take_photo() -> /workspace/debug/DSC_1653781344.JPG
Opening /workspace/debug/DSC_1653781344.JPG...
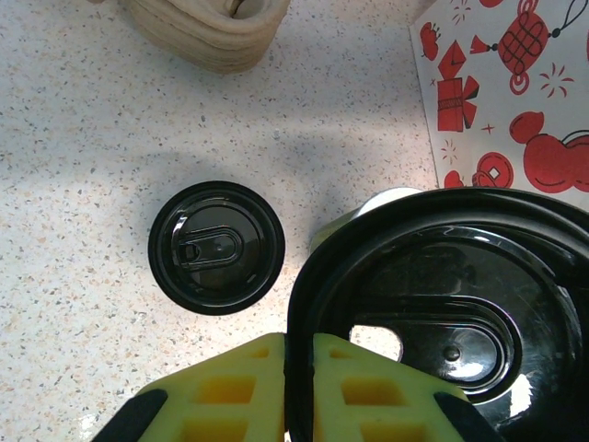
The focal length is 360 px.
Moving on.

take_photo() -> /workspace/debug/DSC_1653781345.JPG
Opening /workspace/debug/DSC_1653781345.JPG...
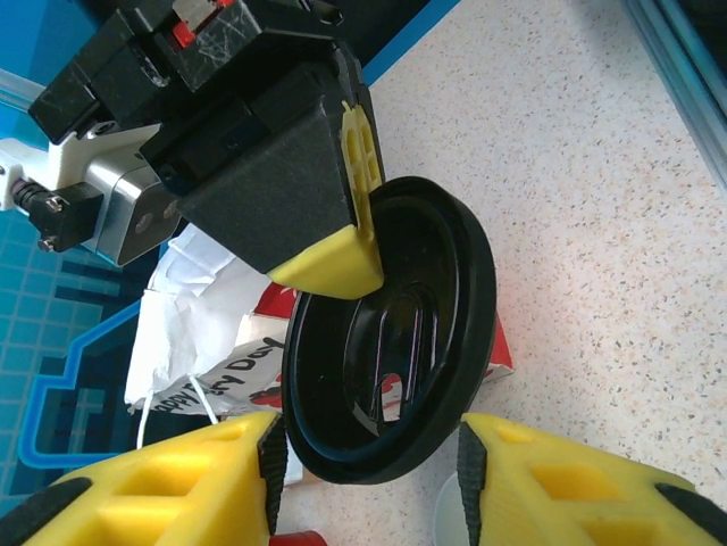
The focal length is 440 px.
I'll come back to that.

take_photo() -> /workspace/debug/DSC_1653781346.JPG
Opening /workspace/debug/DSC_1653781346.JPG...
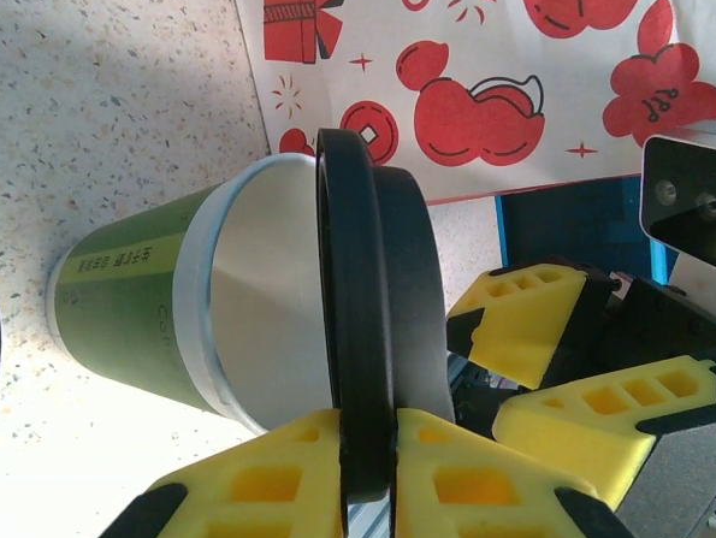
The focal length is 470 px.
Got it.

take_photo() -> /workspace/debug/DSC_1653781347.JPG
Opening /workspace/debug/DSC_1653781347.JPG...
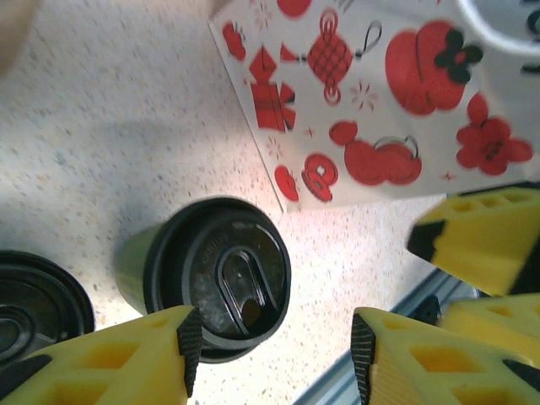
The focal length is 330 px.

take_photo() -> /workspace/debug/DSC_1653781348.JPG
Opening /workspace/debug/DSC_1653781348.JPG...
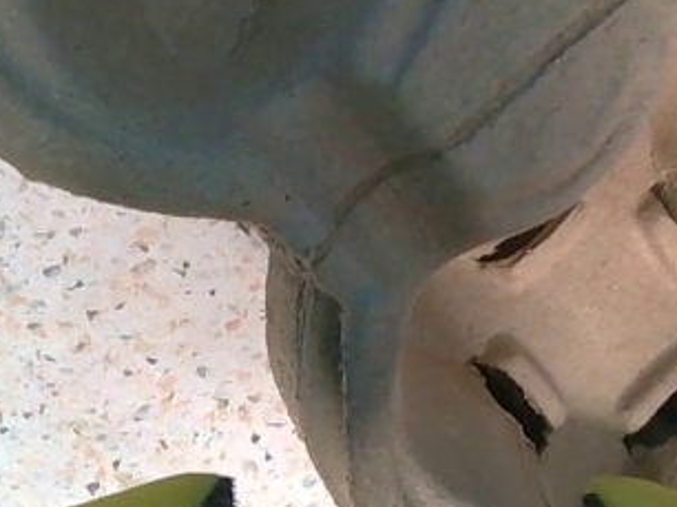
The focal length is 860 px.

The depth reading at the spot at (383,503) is 104mm.
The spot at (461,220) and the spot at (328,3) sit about 35mm from each other.
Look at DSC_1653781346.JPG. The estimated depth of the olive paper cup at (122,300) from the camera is 138mm.
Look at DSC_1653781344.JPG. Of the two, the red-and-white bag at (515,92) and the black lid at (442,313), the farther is the red-and-white bag.
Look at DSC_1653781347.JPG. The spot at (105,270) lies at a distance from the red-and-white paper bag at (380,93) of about 235mm.
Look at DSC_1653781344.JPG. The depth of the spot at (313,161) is 325mm.
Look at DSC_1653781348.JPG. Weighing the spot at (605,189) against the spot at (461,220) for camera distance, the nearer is the spot at (461,220).
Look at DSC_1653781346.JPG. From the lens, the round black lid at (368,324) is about 78mm away.
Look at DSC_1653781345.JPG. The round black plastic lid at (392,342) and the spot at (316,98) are 78mm apart.
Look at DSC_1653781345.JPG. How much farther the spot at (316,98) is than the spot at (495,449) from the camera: 48mm.
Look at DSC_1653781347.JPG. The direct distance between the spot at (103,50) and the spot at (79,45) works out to 17mm.
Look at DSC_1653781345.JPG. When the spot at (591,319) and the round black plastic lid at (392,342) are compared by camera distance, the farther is the spot at (591,319).
